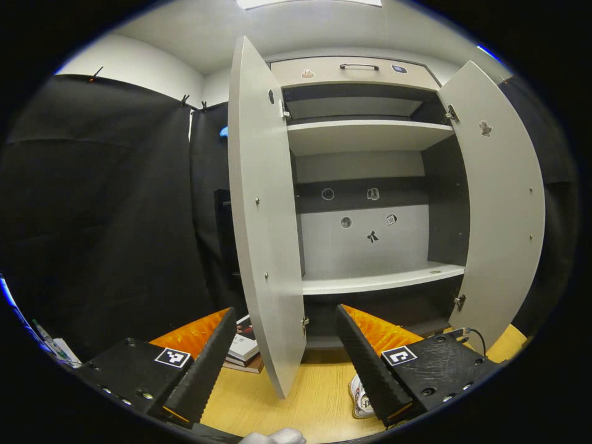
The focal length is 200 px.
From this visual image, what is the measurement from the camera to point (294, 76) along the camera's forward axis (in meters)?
0.41

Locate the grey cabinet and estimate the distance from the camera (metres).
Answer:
[371, 283], 0.421 metres

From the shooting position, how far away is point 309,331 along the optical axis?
1.639ft

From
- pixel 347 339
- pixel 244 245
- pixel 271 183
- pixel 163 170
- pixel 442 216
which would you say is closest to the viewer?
pixel 347 339

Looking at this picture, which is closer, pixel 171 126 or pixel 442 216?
pixel 442 216

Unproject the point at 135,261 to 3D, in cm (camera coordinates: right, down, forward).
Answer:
(-66.6, 18.4, 60.8)

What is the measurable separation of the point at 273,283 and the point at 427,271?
450 mm

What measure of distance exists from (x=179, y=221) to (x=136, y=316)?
0.56 metres

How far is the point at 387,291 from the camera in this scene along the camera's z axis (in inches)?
25.47

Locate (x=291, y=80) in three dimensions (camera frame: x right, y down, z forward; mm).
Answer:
(-8, -444, 411)

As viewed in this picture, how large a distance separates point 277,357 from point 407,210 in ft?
2.11

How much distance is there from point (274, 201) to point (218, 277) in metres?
0.85

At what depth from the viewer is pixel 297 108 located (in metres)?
0.55

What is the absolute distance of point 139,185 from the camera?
639mm

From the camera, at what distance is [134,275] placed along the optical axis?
59.0 cm

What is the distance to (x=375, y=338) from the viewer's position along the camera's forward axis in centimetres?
9.3

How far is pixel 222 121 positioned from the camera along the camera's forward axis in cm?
92.9

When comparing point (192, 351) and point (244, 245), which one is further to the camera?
point (244, 245)
